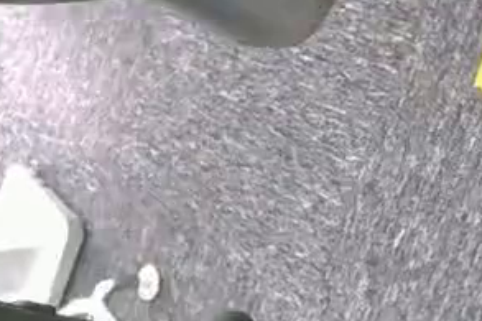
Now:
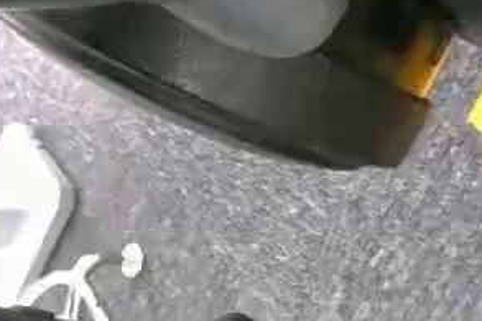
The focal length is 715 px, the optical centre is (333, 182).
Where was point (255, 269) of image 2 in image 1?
[275, 270]
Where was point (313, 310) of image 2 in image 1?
[340, 301]
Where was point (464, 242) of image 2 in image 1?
out of view
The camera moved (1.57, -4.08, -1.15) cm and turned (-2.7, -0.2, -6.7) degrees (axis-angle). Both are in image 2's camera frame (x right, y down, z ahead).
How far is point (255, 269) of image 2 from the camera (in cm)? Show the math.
Same point in image 1: (275, 270)
Lens distortion: small
Corrected for the turn = (275, 270) rotated by (2.7, 0.2, 6.7) degrees = (270, 229)
Parallax in y = 229 - 269 = -40 px
Pixels from centre = 229 - 182 = 47 px
Depth = (focal length * move down - pixels from centre * move ahead) / parallax = (715 * (-4.08) - 47 * (-1.15)) / (-40) = (-2917.2 - (-54.05)) / (-40) = -2863.15 / (-40) = 71.6 cm
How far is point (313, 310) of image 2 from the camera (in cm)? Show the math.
Same point in image 1: (340, 301)
Lens distortion: small
Corrected for the turn = (340, 301) rotated by (2.7, 0.2, 6.7) degrees = (331, 267)
Parallax in y = 267 - 310 = -43 px
Pixels from centre = 267 - 182 = 85 px
Depth = (focal length * move down - pixels from centre * move ahead) / parallax = (715 * (-4.08) - 85 * (-1.15)) / (-43) = (-2917.2 - (-97.75)) / (-43) = -2819.45 / (-43) = 65.6 cm
